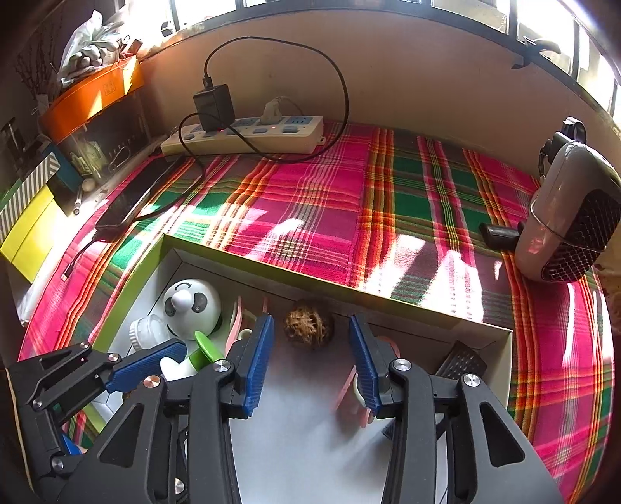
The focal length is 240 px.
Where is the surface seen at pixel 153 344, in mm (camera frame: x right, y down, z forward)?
(-96, 52, 118)

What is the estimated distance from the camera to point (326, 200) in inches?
8.53

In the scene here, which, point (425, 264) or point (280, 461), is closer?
point (280, 461)

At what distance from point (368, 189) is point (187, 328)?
0.20 meters

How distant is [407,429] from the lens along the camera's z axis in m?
0.05

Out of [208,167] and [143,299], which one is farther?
[208,167]

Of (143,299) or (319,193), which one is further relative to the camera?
(319,193)

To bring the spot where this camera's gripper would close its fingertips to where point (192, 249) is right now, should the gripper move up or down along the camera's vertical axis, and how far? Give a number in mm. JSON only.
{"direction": "up", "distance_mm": 44}

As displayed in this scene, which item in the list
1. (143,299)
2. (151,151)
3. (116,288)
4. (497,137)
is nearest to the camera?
(143,299)

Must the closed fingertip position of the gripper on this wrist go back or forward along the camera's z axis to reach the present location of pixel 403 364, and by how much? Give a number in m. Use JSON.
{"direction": "back", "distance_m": 0.052}

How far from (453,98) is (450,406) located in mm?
376

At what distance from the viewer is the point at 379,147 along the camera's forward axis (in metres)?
0.28

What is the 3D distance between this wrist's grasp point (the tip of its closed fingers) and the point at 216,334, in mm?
64

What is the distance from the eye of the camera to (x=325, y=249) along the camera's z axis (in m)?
0.18

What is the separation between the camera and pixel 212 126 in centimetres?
28.9

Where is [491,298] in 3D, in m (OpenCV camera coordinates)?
(0.142, 0.030, 0.145)

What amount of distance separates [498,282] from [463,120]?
26.7 centimetres

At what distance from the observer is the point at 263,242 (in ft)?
0.61

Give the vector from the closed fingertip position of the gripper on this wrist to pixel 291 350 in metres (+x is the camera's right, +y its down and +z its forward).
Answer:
(-0.011, 0.017, 0.006)

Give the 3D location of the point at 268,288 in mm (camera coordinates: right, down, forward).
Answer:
(-26, 18, 148)

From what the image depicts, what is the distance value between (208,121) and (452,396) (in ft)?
1.26

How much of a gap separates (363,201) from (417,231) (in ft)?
0.19

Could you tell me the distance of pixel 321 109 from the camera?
32.5 centimetres

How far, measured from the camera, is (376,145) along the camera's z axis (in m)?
0.28

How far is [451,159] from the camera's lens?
0.864ft

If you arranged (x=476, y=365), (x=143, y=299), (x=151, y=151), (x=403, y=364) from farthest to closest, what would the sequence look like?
(x=151, y=151)
(x=143, y=299)
(x=476, y=365)
(x=403, y=364)

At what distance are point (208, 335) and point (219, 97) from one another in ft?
1.00
